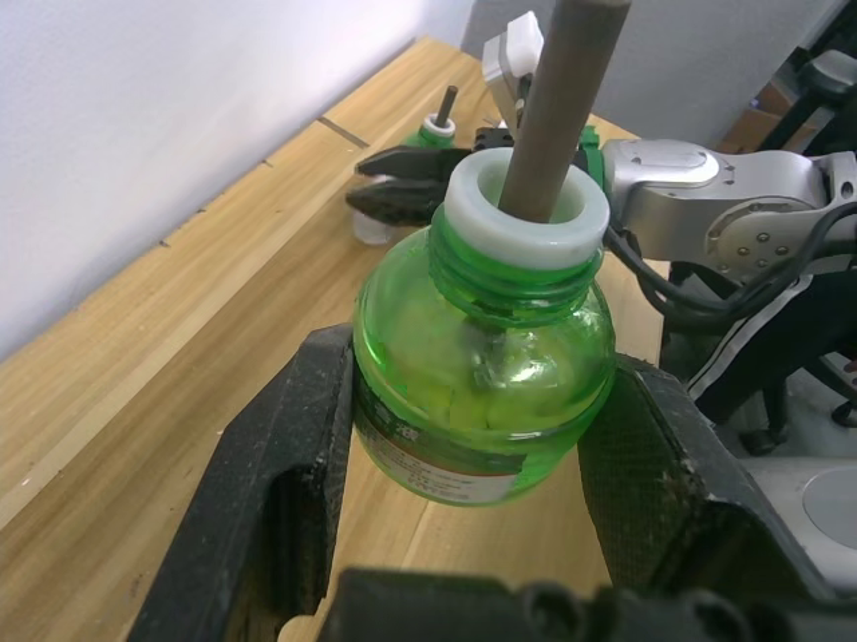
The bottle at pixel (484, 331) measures 4.0 cm across.
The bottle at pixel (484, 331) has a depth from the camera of 7.3 cm.
